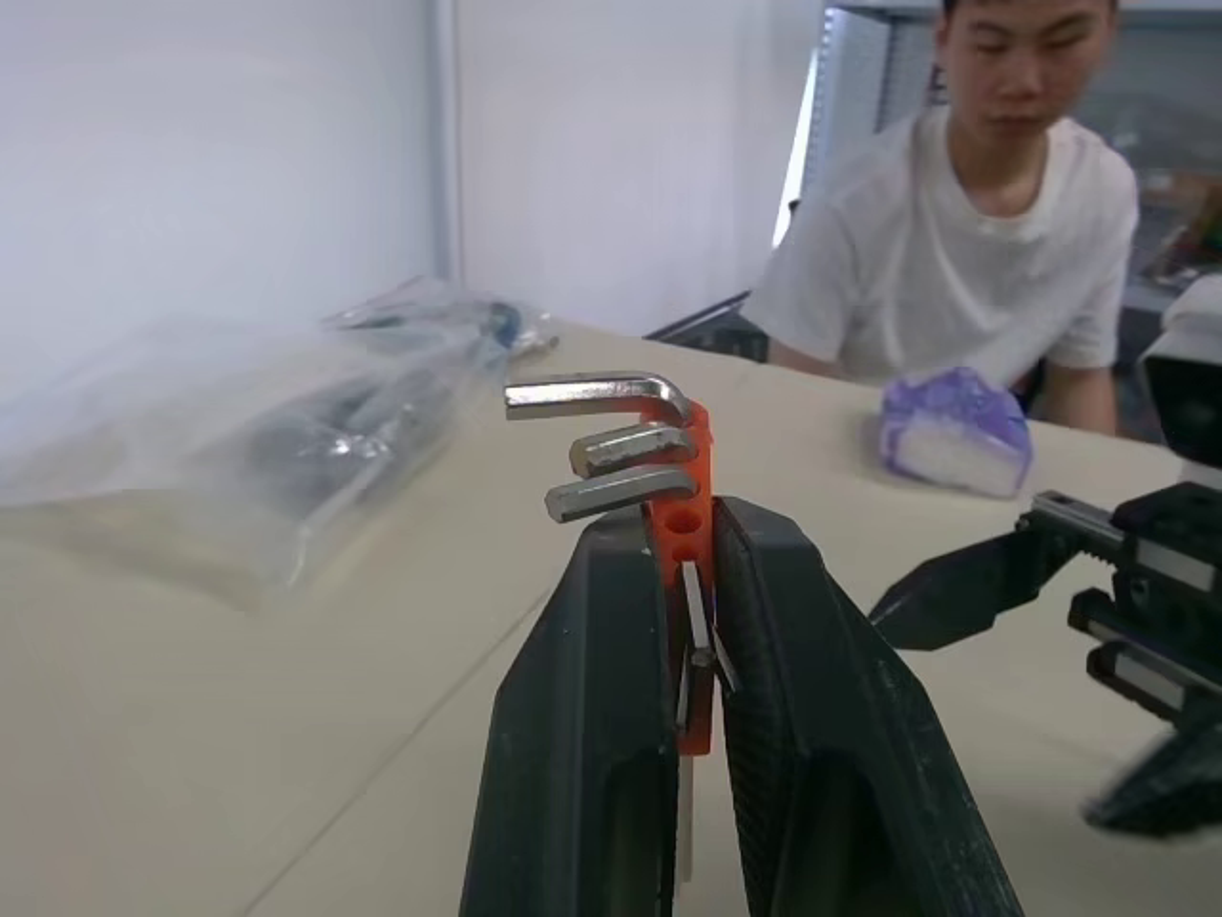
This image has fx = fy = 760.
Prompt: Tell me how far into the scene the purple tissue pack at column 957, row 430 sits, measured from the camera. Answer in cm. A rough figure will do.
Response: About 54 cm.

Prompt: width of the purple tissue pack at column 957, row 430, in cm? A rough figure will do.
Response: About 11 cm.

